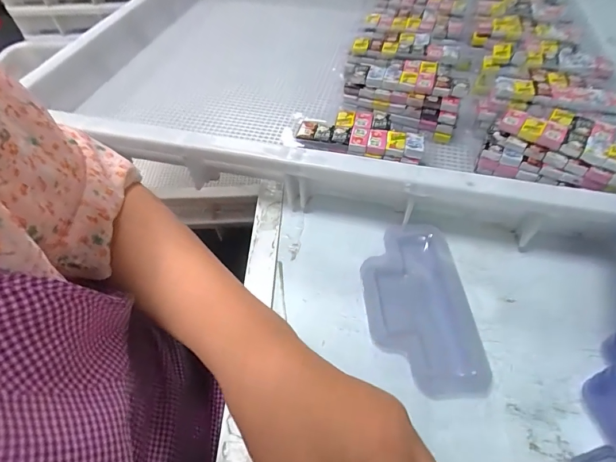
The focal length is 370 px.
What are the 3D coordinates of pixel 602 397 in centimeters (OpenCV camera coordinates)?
(18.9, 10.7, 23.8)

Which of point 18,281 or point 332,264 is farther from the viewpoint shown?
point 332,264

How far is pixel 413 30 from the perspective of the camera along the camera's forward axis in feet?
1.415

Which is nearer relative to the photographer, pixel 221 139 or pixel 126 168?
pixel 126 168

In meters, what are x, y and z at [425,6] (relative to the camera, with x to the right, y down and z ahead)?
(0.147, -0.281, 0.463)

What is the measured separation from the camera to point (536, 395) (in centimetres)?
24.9

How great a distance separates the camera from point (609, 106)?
0.340 m

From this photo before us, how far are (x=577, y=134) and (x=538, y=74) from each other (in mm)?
94

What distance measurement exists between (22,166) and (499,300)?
1.073 feet

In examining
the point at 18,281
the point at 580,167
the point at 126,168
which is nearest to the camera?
the point at 18,281

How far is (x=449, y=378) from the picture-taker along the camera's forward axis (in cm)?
25.1

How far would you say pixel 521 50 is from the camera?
1.305ft

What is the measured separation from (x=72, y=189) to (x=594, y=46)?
0.539 metres

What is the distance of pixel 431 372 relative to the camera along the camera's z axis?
255 millimetres

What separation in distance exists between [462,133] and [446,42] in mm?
131

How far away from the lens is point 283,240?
335mm

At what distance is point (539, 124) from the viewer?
1.033ft

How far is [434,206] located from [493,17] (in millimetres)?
280

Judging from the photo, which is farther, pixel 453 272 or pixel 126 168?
pixel 453 272

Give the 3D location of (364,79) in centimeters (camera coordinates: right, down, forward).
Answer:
(5.6, -15.2, 37.2)

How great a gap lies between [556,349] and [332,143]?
0.787 feet

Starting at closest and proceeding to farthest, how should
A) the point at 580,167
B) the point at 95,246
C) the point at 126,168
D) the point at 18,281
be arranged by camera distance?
1. the point at 18,281
2. the point at 95,246
3. the point at 126,168
4. the point at 580,167

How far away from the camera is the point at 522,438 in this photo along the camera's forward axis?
0.232 m
